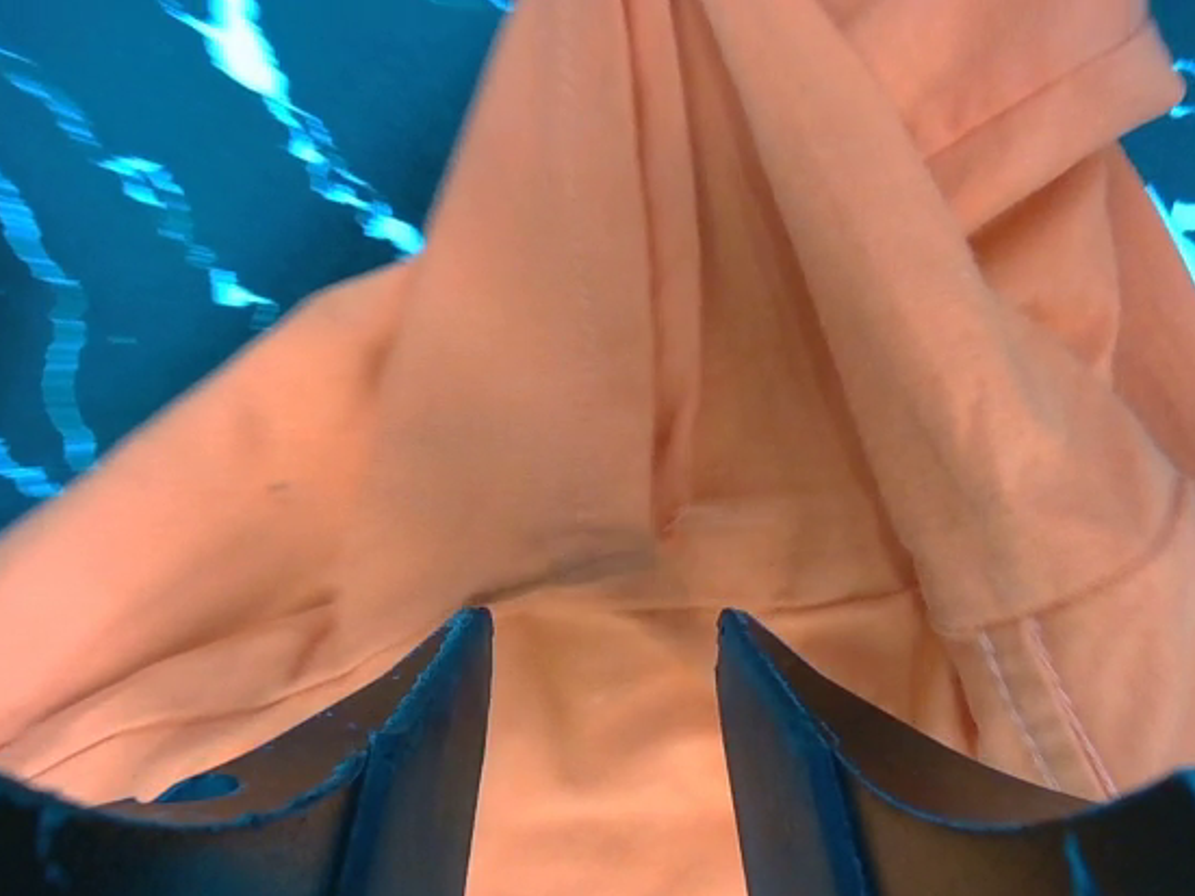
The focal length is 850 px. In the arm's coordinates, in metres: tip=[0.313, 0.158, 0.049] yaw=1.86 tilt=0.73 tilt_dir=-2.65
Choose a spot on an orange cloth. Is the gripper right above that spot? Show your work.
Orange cloth: pixel (797, 317)
Spot straight below the gripper: (619, 603)
Offset right in the picture ~ 0.034 m
Offset up in the picture ~ 0.055 m
Picture right, in the arm's axes = (cos(yaw), sin(yaw)) = (cos(1.86), sin(1.86)) = (-0.285, 0.958)
Picture up, in the arm's axes = (-sin(yaw), cos(yaw)) = (-0.958, -0.285)
Move = offset right * picture right + offset up * picture up = 0.034 * (-0.285, 0.958) + 0.055 * (-0.958, -0.285) = (-0.062, 0.017) m
Goal = tip + move = (0.313, 0.158) + (-0.062, 0.017) = (0.251, 0.175) m
Length of the move = sqrt((-0.062)**2 + 0.017**2) = 0.064 m
Lined up (within 0.02 m)? 0.064 >= 0.02, so no
